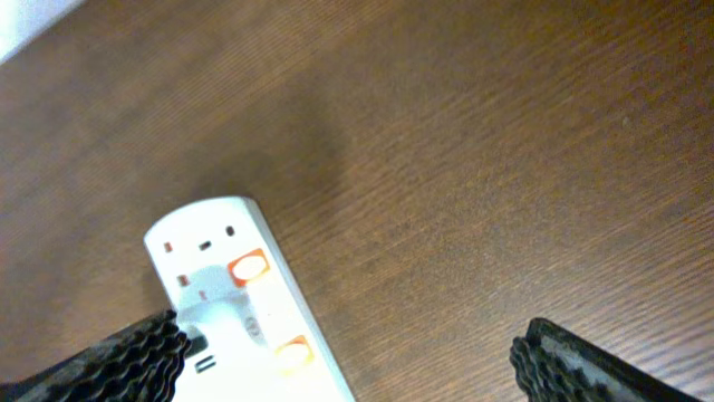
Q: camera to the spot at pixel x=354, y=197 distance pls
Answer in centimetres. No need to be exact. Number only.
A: 22
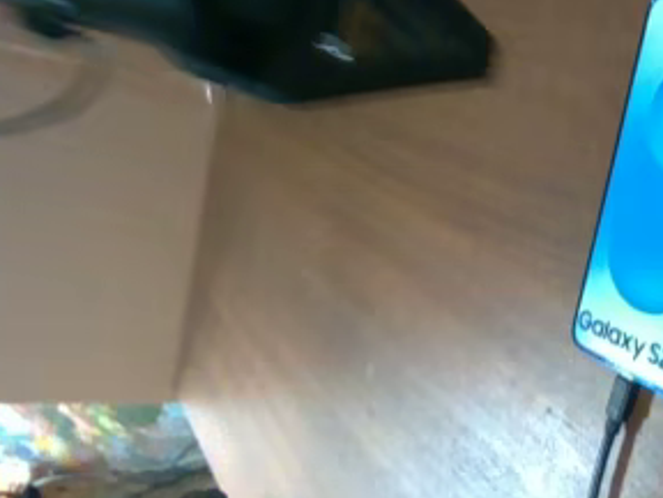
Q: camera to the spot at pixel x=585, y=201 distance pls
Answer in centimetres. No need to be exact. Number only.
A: 34
